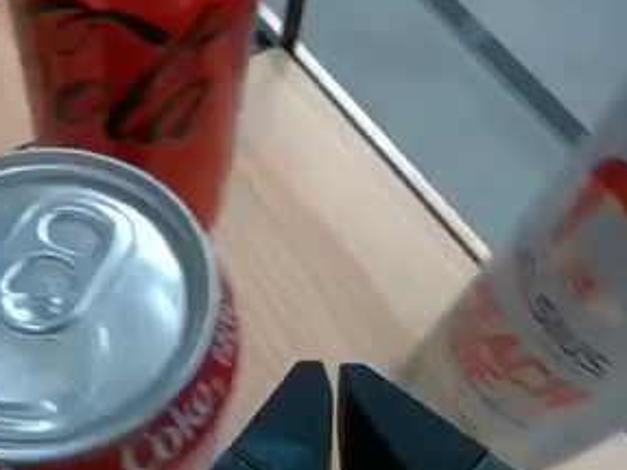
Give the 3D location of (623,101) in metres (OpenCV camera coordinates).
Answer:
(0.057, -0.024, 0.134)

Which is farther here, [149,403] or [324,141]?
[324,141]

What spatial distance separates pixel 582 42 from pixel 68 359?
1978 millimetres

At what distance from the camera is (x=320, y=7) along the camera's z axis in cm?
176.0

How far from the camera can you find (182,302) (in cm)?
11.3

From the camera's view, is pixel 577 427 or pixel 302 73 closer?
pixel 577 427

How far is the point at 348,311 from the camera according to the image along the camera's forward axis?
25.8 centimetres

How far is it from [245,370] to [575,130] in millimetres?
1610

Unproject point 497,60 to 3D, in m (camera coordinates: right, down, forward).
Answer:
(0.443, -0.422, 1.778)

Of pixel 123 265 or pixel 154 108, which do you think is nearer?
pixel 123 265

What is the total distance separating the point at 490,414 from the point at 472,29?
176.5 centimetres

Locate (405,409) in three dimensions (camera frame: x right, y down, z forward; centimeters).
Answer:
(1.1, 2.1, 8.6)

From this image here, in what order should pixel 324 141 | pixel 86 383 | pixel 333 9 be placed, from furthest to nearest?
pixel 333 9, pixel 324 141, pixel 86 383

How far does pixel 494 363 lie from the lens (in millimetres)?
175

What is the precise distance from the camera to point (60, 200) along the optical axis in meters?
0.12

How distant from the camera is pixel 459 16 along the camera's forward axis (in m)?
1.84

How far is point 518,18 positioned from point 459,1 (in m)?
0.16

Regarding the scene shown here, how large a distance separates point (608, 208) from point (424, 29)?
1745 millimetres

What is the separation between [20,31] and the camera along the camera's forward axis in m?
0.18

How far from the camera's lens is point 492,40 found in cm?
181.2

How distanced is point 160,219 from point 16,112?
0.812ft

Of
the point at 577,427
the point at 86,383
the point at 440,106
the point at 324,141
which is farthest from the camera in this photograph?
the point at 440,106

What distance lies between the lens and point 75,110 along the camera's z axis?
18.5 cm
